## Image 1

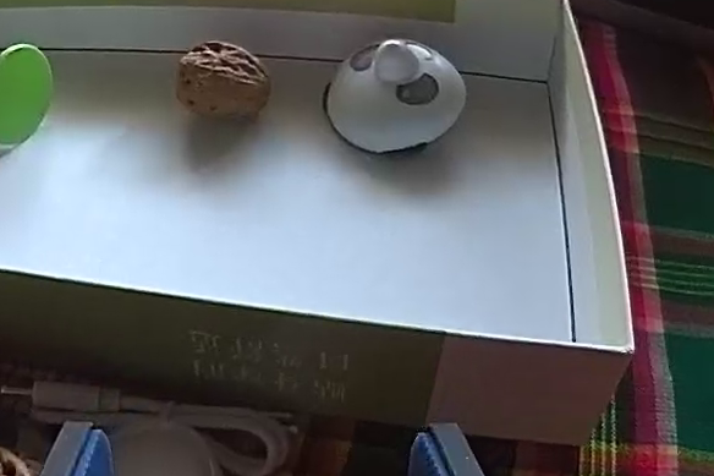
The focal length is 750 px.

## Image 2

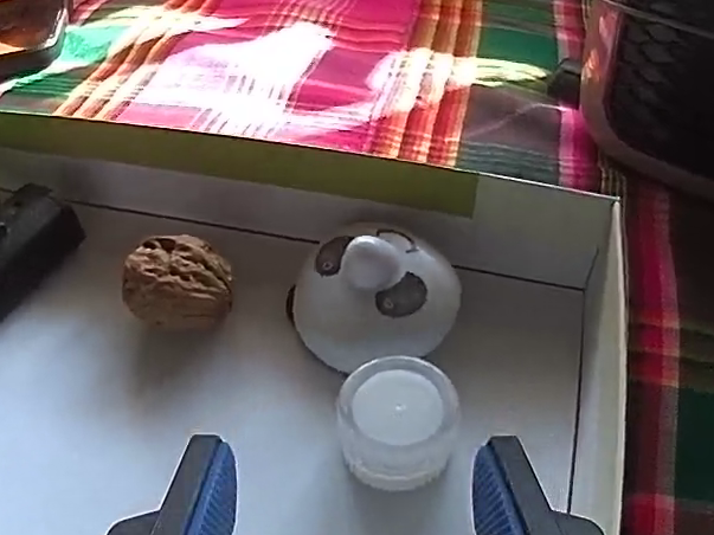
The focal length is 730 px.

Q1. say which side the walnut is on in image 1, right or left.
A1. left

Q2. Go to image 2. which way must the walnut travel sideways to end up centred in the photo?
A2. right

